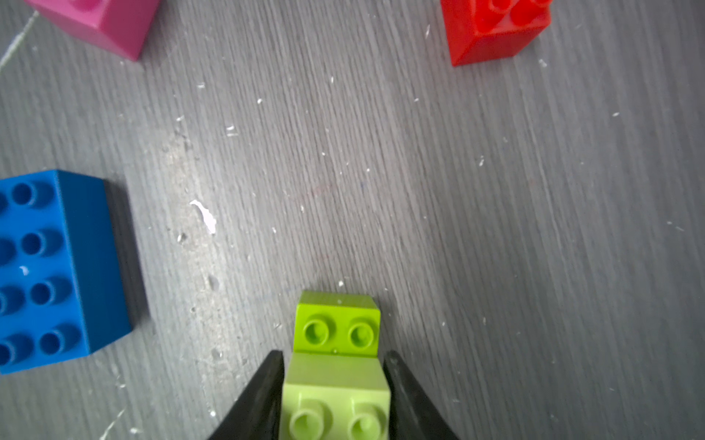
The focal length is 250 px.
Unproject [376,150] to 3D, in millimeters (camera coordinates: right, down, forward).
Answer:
(15, -30, 113)

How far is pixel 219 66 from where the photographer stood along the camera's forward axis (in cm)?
11.0

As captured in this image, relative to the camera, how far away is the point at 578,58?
11.7cm

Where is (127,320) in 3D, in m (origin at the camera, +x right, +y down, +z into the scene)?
(-0.093, 0.040, 0.106)

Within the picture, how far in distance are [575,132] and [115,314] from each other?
0.218 m

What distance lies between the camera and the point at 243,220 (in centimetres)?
11.0

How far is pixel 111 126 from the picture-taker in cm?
10.8

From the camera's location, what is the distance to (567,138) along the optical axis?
0.117 metres

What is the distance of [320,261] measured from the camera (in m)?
0.111

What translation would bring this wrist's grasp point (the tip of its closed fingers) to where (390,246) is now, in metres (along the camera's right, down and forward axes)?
(0.021, -0.040, 0.017)

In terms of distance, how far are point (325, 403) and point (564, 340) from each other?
0.118 m

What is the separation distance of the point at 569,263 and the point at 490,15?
107mm

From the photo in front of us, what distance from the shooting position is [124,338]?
10.7 cm

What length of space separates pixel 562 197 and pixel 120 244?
0.201 metres

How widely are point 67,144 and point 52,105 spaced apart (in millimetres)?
17

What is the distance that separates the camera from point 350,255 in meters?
0.111

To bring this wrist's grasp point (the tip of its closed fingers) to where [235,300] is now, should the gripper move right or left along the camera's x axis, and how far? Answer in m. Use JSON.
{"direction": "left", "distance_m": 0.048}

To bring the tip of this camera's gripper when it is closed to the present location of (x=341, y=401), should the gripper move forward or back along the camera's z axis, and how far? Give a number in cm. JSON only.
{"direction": "back", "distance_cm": 2.4}

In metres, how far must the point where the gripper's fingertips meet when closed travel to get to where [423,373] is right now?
0.043

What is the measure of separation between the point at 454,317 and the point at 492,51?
11.2 cm

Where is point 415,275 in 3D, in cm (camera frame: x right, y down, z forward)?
(3.4, 2.3, 11.3)

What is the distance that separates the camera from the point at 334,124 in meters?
0.112
